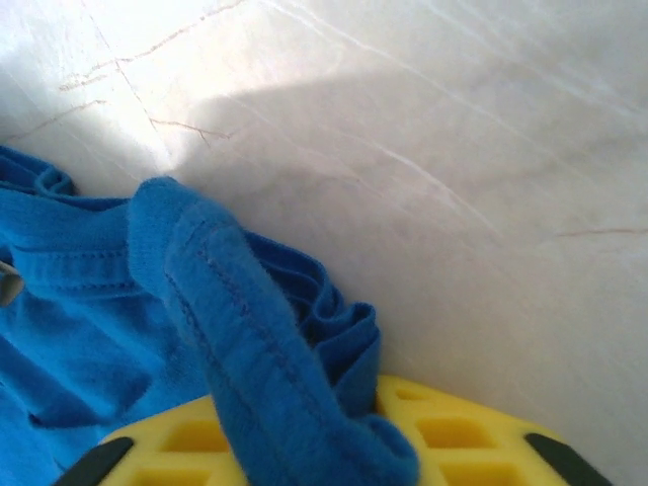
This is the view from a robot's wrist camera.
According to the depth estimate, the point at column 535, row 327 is 6.9 centimeters from the camera.
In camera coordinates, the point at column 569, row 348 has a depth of 6.7 centimeters.
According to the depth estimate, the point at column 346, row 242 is 8.3 centimeters from the camera.
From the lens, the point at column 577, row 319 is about 6.5 centimeters away.
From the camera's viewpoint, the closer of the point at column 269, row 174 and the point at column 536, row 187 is the point at column 536, row 187.
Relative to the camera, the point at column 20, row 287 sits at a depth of 11.3 centimeters.
